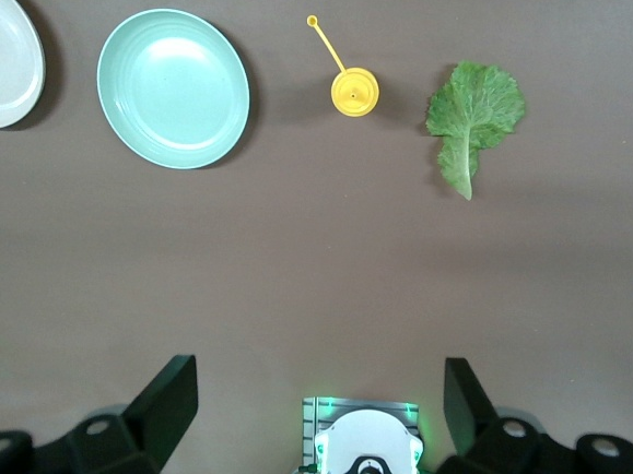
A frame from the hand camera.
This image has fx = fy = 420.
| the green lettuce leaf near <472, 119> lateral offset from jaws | Right by 169 mm. |
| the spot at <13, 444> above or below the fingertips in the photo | Below. |
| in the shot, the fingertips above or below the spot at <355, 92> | Below. |
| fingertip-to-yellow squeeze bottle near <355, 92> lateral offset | Right by 17 mm. |
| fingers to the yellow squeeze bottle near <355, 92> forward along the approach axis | 266 mm. |
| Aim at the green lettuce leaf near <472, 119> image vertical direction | Up. |
